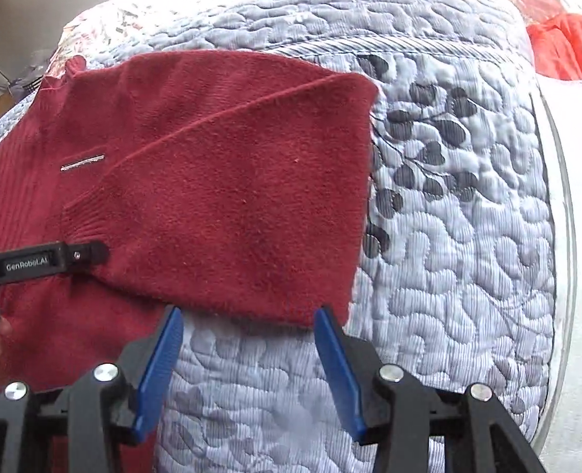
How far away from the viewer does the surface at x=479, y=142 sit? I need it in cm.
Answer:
19.0 centimeters.
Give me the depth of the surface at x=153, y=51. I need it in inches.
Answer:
10.9 inches.
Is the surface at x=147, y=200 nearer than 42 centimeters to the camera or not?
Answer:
Yes.
